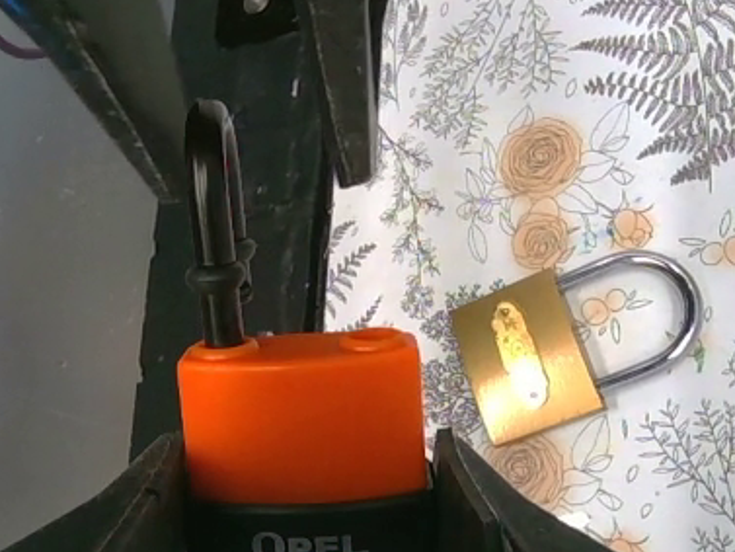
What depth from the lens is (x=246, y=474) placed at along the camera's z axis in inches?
4.97

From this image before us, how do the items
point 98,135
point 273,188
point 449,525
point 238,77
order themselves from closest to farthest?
1. point 449,525
2. point 273,188
3. point 238,77
4. point 98,135

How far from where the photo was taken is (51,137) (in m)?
0.57

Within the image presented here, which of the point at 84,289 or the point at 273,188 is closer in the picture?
the point at 273,188

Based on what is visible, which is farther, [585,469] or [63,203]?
[63,203]

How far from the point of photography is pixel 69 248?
52.7cm

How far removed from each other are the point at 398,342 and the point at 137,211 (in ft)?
1.33

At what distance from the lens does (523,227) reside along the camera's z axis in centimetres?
36.7

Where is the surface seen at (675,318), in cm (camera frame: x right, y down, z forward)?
(12.7, 1.8, 32.4)

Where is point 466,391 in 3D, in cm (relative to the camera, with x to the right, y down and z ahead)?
(4.6, 5.4, 35.7)

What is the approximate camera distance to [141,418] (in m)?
0.45

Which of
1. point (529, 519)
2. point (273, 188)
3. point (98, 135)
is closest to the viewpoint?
point (529, 519)

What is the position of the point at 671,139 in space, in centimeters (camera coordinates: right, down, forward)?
(13.1, -5.8, 34.5)

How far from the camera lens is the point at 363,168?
137 millimetres

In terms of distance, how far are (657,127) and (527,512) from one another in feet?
0.94

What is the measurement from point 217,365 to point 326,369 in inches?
0.72

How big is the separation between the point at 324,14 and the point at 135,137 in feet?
0.13

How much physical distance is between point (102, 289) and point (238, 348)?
1.311ft

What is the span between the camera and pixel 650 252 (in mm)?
331

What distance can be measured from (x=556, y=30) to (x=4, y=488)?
1.450 feet

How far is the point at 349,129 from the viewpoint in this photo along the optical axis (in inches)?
5.08

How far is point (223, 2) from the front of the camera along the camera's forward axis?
50.7 cm

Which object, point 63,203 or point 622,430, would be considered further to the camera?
point 63,203
